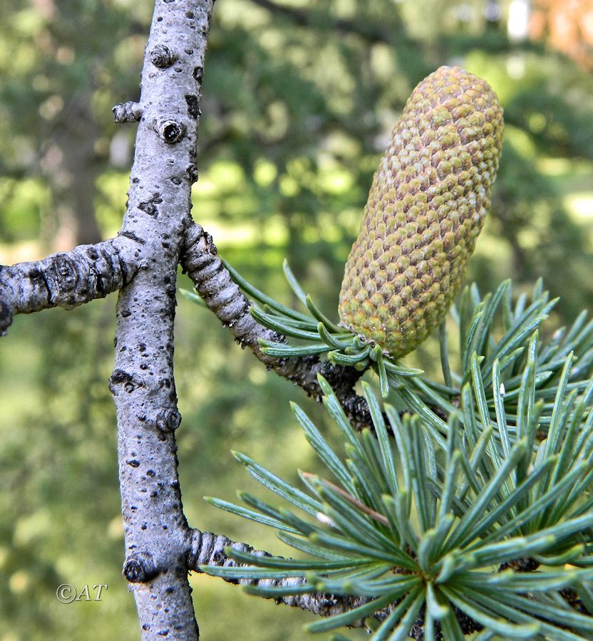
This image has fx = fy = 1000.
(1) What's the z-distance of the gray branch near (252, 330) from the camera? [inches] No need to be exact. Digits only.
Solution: 6
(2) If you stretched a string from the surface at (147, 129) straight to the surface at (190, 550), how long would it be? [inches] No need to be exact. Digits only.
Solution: 2
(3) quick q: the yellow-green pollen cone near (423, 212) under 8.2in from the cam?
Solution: yes
